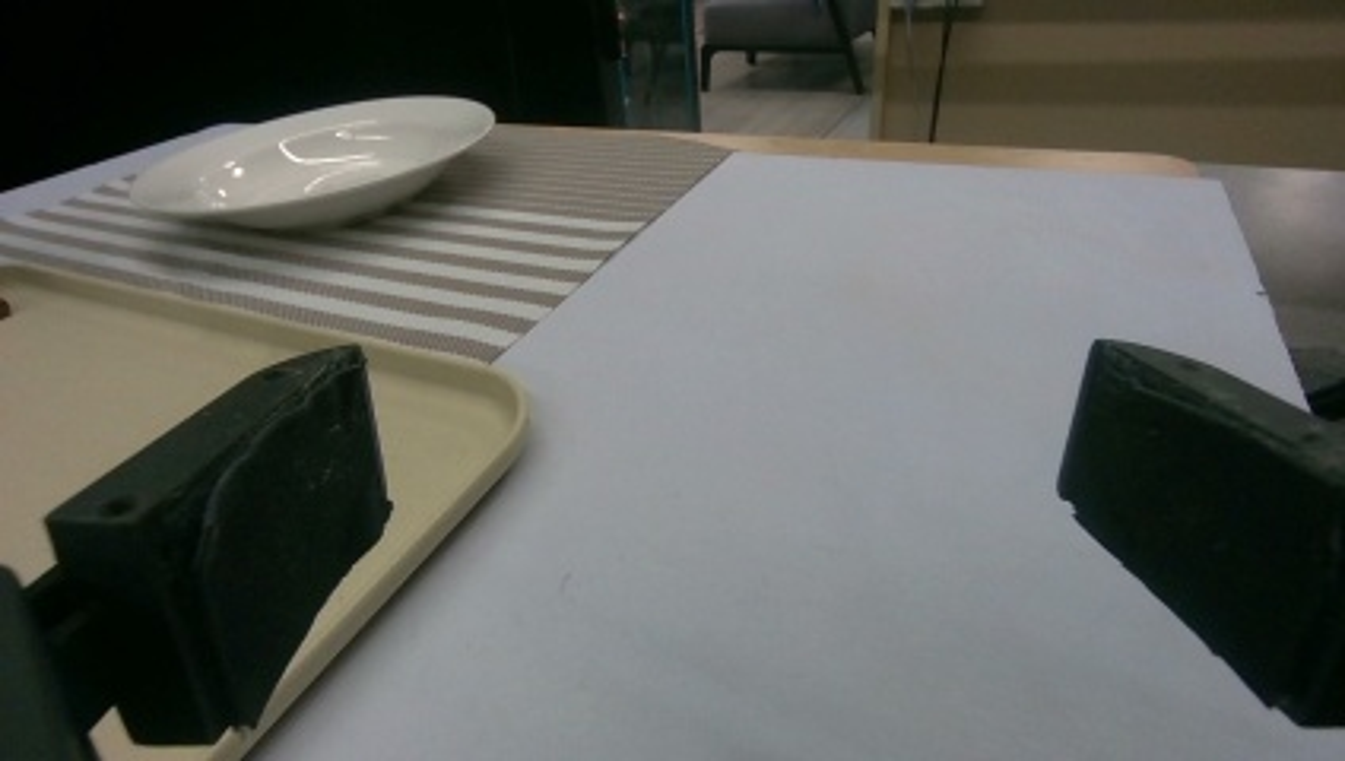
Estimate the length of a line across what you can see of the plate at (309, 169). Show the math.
Real size ≈ 18.6 cm
Edges: (143, 208), (487, 132)
Size in the image = √((487 − 143)² + (208 − 132)²) = 352 px
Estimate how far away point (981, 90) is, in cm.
133.1
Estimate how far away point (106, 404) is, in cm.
26.7
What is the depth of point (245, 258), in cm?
38.1
